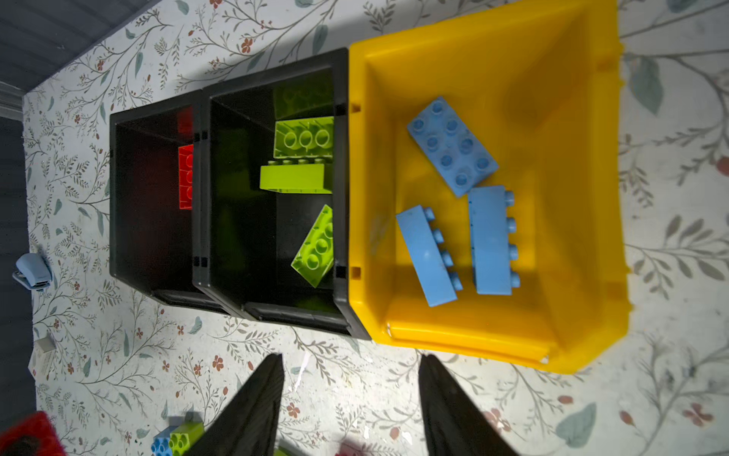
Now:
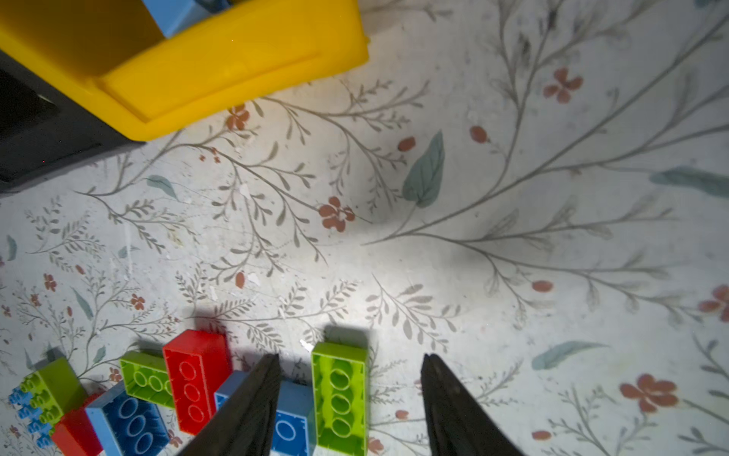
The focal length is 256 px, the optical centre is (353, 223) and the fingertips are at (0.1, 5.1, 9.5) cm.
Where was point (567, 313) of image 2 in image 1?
out of view
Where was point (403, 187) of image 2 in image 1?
[557, 426]
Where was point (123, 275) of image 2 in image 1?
[288, 386]
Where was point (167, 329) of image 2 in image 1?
[312, 441]
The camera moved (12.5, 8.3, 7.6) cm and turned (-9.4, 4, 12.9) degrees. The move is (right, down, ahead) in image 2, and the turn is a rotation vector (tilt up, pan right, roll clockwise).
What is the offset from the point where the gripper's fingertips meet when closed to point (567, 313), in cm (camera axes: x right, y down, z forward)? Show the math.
Same point in image 1: out of view, so can't triangulate
Depth by eye ≈ 11.9 cm
Right of the camera ≈ 10.0 cm
Down from the camera ≈ 3.9 cm
From the fingertips = (right, down, depth) - fingertips = (10.0, 3.9, 11.9) - (0.1, 5.1, 9.5) = (9.9, -1.2, 2.4) cm
Would closing now pinch that exact spot? no
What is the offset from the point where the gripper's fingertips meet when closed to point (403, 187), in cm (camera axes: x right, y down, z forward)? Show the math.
Same point in image 1: (557, 426)
Lens distortion: small
Corrected for the turn = (557, 426) rotated by (9.4, -4, -12.9) degrees = (543, 317)
Parallax in x = 543 - 403 = 140 px
Pixels from centre = 543 - 353 = 190 px
Depth = (focal length * move right - pixels from centre * move ahead) / parallax = (256 * 12.5 - 190 * 7.6) / 140 = (3200 - 1444) / 140 = 1756 / 140 = 12.5 cm
Right of the camera = (x - centre x) * depth / focal length = (403 - 353) * 12.5 / 256 = 2.4 cm
Down from the camera = (y - centre y) * depth / focal length = (187 - 223) * 12.5 / 256 = -1.8 cm
From the fingertips = (right, down, depth) - fingertips = (2.4, -1.8, 12.5) - (0.1, 5.1, 9.5) = (2.3, -6.9, 3.0) cm
Would closing now pinch that exact spot? no
